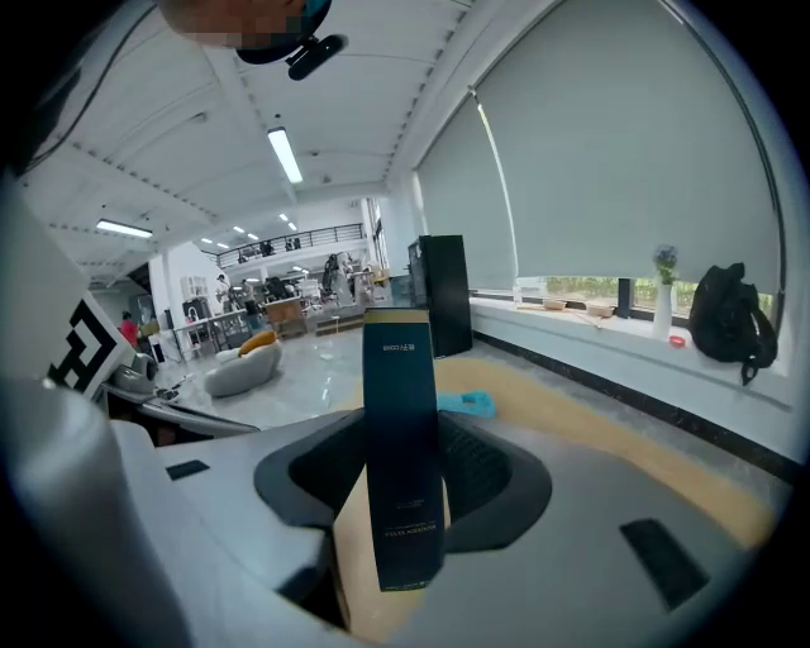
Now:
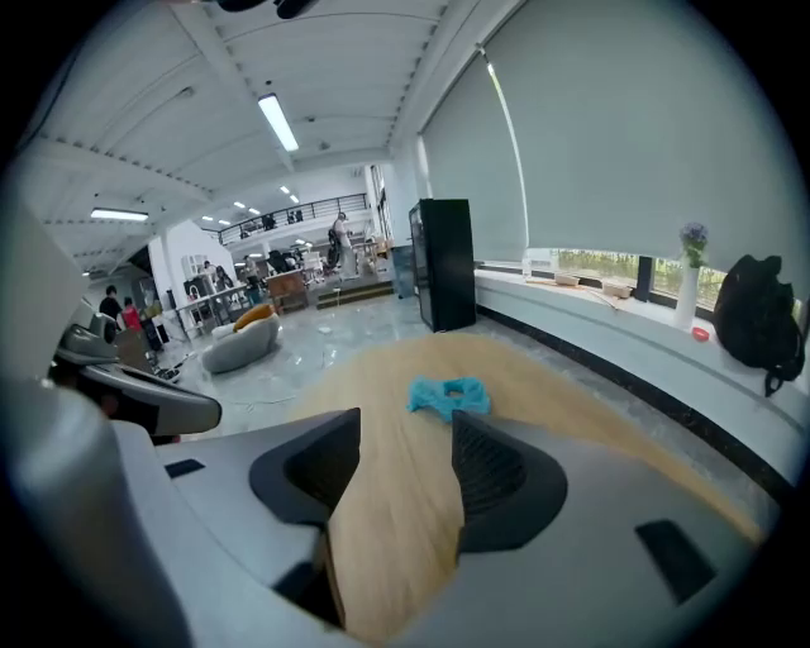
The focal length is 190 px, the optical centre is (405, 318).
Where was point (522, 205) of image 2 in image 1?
[510, 238]
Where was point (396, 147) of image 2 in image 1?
[393, 182]
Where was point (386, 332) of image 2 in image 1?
hidden
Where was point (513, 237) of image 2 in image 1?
[503, 266]
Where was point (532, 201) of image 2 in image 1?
[519, 234]
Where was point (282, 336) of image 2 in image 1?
[284, 362]
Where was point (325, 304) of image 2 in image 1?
[325, 331]
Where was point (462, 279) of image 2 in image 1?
[458, 306]
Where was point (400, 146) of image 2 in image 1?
[396, 181]
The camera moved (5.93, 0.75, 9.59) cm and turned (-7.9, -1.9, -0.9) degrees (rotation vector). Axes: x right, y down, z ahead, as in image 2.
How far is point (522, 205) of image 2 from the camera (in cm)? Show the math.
In image 1: (510, 238)
Lens distortion: too large to triangulate
Depth by eye: about 118.2 cm
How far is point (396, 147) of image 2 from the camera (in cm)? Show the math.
In image 1: (393, 182)
Lens distortion: too large to triangulate
Depth by eye: about 273.1 cm
